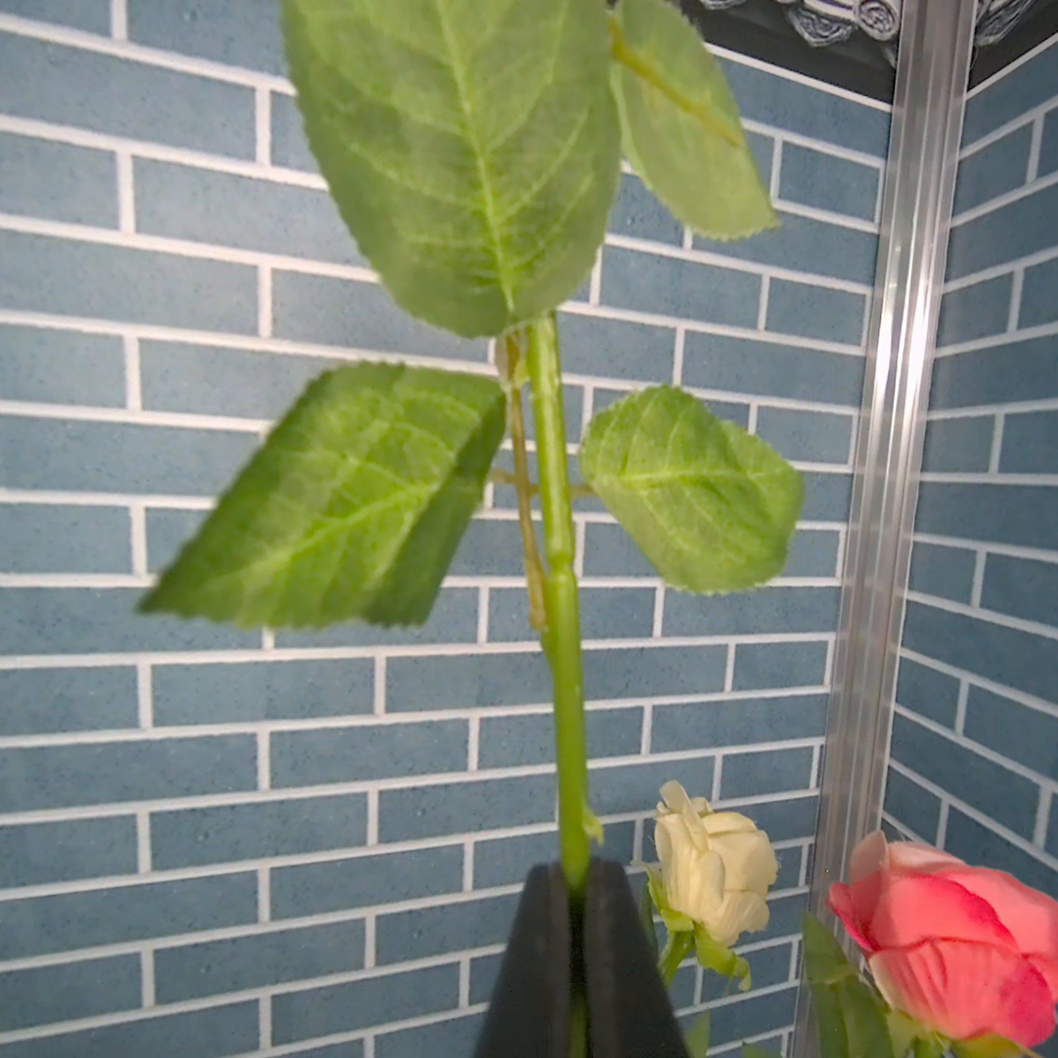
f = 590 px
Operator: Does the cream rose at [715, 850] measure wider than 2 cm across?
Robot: yes
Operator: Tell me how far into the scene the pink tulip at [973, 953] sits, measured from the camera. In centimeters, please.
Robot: 19.0 cm
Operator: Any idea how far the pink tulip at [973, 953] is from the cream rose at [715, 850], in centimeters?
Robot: 10.8 cm
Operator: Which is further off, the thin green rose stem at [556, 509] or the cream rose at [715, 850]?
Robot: the cream rose
